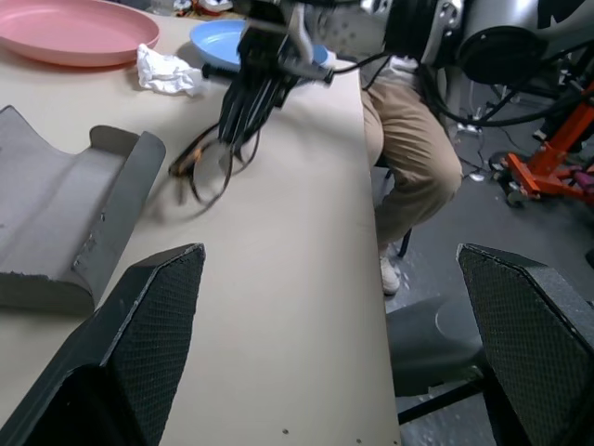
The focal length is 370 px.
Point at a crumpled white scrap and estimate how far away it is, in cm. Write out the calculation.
Location: (167, 72)
Edge pixels: (137, 63), (202, 88)
Size in pixels = sqrt((202 - 137)**2 + (88 - 63)**2) = 70 px
Actual size ~ 7.4 cm
Distance from the camera = focal length * actual size / size in pixels = 370 * 7.4 / 70 = 39.1 cm
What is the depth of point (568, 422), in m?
0.06
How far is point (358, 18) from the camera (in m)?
0.33
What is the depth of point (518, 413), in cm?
7.5
